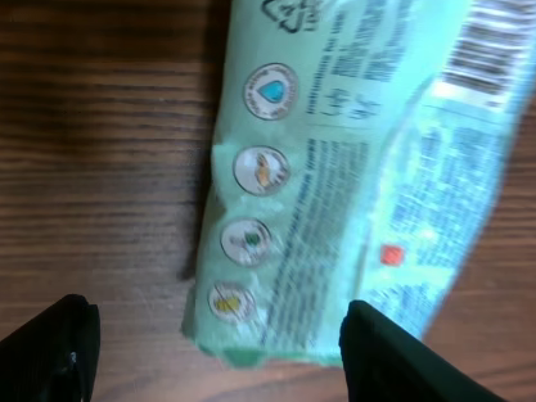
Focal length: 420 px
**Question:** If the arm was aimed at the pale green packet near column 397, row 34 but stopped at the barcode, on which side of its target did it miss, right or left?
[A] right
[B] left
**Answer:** A

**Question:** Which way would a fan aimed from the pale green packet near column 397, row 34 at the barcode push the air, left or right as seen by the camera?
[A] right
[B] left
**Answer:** A

